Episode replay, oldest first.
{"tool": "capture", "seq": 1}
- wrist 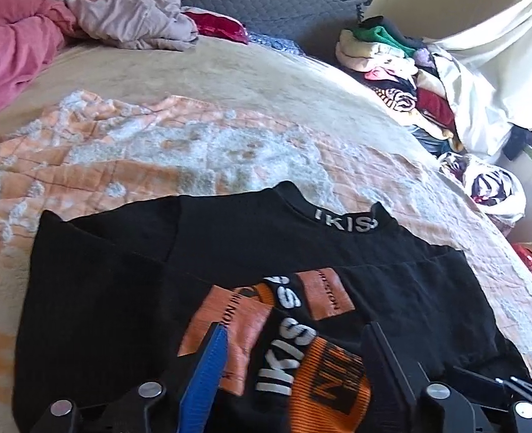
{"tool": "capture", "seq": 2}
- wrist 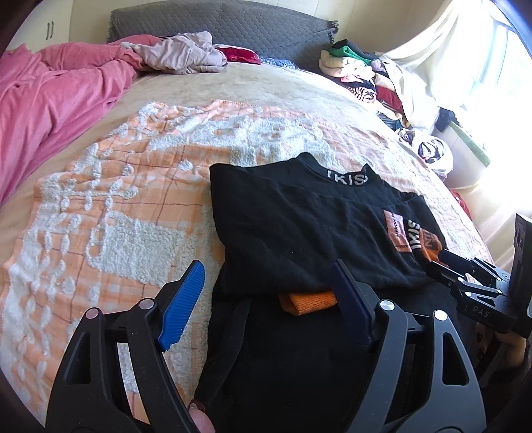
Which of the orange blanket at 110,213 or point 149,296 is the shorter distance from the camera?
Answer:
point 149,296
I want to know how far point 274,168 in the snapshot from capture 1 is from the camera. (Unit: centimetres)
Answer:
42.1
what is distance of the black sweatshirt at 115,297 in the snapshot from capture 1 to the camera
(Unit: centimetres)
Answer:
18.3
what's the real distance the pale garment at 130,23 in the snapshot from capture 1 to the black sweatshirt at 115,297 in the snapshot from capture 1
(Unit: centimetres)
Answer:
94.7
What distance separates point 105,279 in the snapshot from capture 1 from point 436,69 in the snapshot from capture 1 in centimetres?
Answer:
194.2
